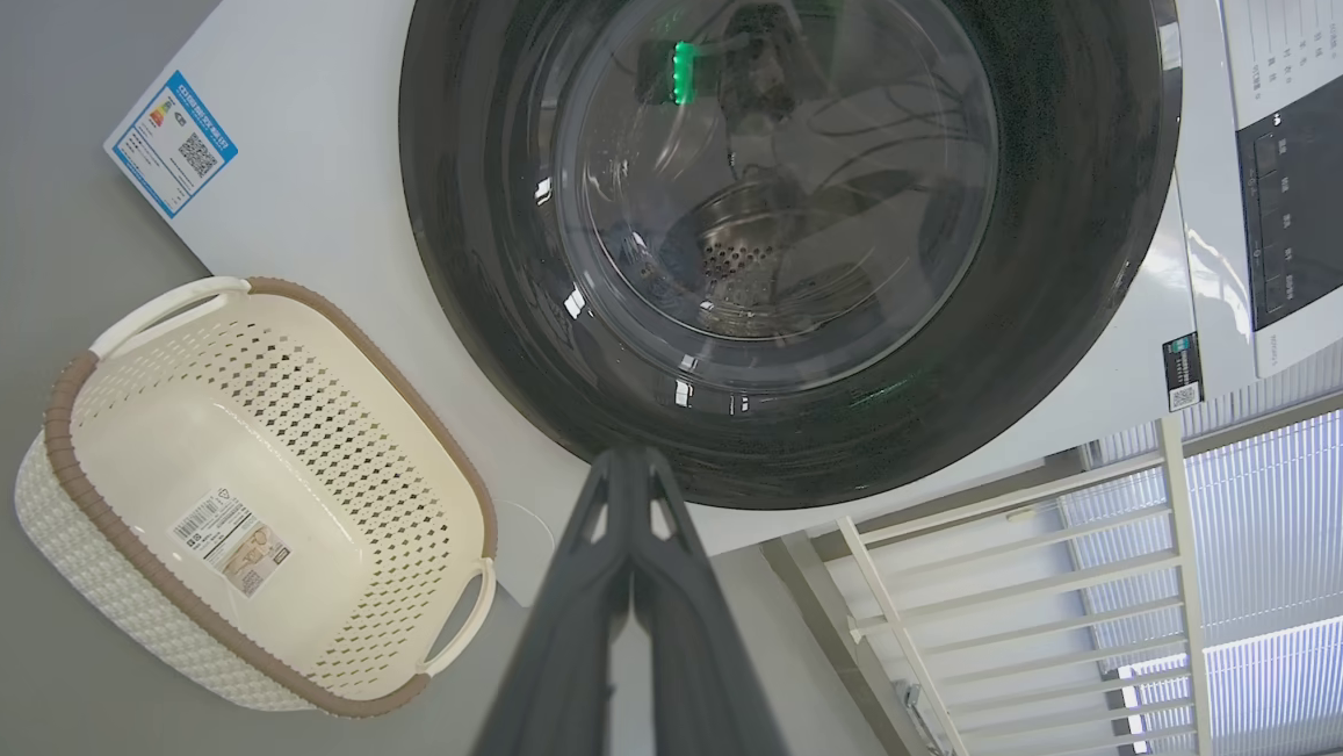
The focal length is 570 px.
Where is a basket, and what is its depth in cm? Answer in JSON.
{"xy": [257, 505], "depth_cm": 44.3}
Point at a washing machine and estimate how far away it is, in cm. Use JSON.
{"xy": [835, 223], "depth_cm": 39.2}
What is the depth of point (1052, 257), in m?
0.335
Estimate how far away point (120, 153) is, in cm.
41.4
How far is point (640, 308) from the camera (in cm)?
44.4
